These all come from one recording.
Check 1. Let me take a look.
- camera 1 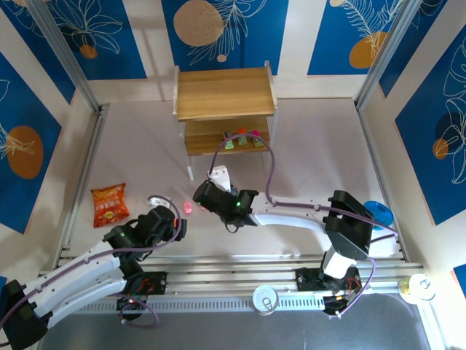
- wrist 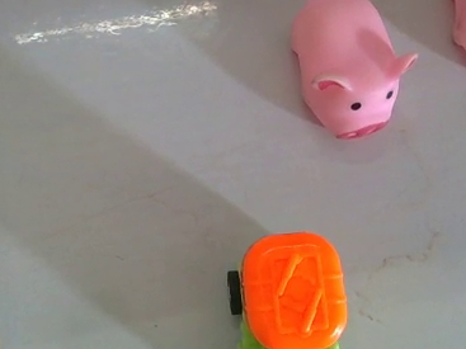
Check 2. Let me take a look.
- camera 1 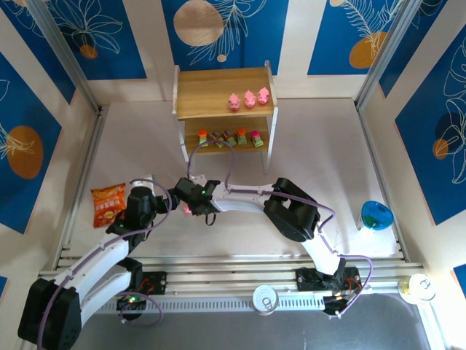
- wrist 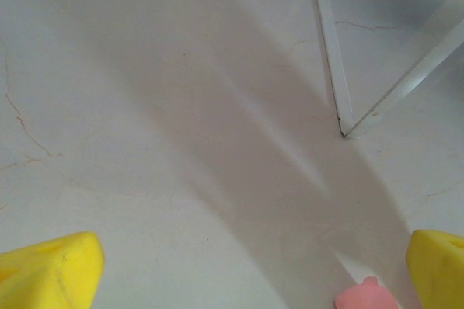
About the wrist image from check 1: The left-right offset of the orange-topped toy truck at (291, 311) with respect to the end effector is 1.4 cm to the right.
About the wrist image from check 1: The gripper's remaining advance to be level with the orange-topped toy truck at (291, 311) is 2.3 cm.
